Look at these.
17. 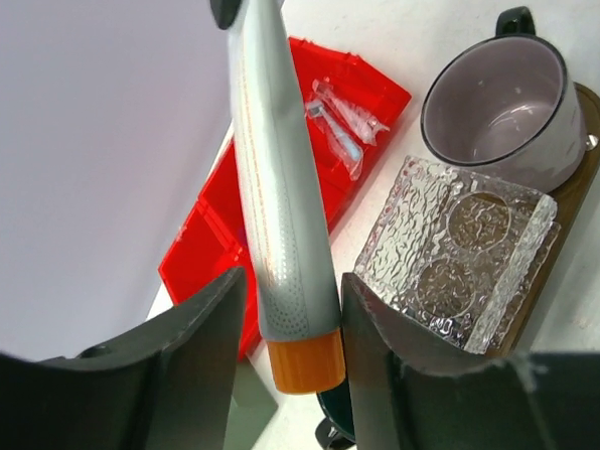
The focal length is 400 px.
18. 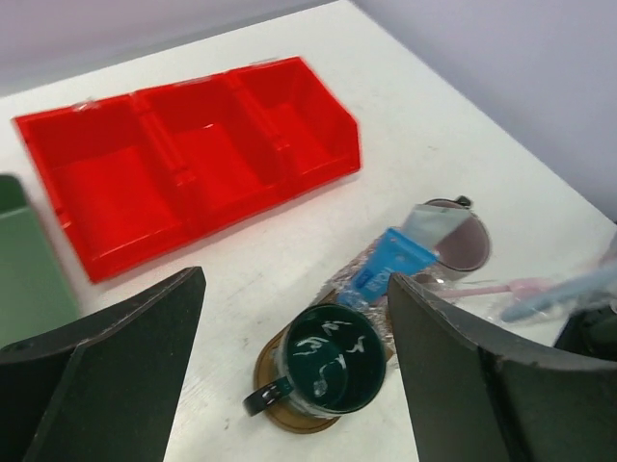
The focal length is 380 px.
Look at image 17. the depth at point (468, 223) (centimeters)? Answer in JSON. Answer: {"value_cm": 24.0}
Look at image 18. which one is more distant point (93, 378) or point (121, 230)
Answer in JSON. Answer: {"value": "point (121, 230)"}
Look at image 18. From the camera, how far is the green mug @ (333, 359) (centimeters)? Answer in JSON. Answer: {"value_cm": 37.1}
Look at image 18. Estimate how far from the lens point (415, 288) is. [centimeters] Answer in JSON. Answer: {"value_cm": 11.8}
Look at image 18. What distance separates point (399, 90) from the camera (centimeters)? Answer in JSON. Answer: {"value_cm": 69.0}
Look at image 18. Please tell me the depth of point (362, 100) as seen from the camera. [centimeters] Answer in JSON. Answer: {"value_cm": 64.8}
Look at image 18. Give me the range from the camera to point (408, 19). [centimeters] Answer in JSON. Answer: {"value_cm": 77.5}
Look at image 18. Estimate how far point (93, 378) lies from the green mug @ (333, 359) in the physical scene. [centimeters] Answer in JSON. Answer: {"value_cm": 31.8}
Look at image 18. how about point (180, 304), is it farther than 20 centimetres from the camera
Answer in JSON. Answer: {"value": false}
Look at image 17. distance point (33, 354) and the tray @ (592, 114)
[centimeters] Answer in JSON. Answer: {"value_cm": 80.1}
